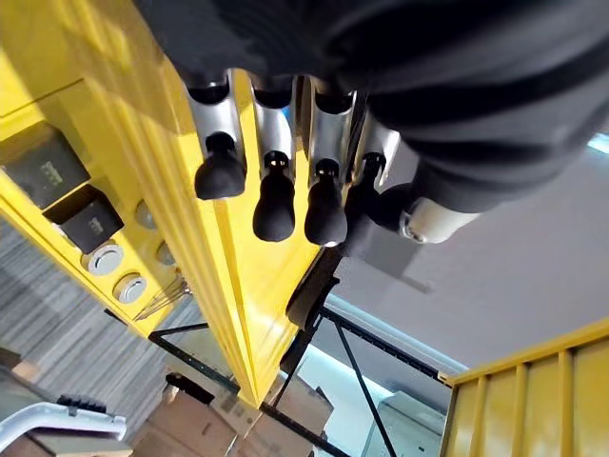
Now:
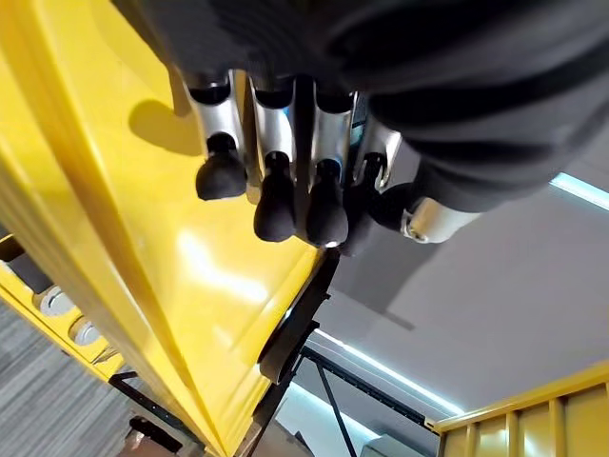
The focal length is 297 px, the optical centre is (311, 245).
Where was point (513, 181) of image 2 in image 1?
on the gripper
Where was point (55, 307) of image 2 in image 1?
[101, 267]
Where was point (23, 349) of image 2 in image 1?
[71, 309]
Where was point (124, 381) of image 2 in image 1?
[162, 337]
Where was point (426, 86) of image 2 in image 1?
on the gripper
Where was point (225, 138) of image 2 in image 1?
on the gripper
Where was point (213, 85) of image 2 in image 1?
on the gripper
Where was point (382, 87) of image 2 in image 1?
on the gripper
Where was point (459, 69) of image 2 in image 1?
on the gripper
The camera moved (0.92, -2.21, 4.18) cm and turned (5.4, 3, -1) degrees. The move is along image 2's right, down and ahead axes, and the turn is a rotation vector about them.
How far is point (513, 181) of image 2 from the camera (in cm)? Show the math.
Same point in image 1: it moves with the camera, so can't triangulate
Depth ≈ 6.4 cm
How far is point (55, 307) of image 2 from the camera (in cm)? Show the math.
Same point in image 1: (101, 267)
Lens distortion: small
Without the rotation = (101, 267) rotated by (-5.4, -3, 1) degrees = (74, 293)
Disparity in x = 74 - 55 = 19 px
Pixels from centre = 74 - 311 = -237 px
Depth = (focal length × move right - pixels from centre × move ahead) / disparity = (297 × 0.92 - (-237) × 4.18) / 19 = (273.24 - (-990.66)) / 19 = 1263.9 / 19 = 66.5 cm
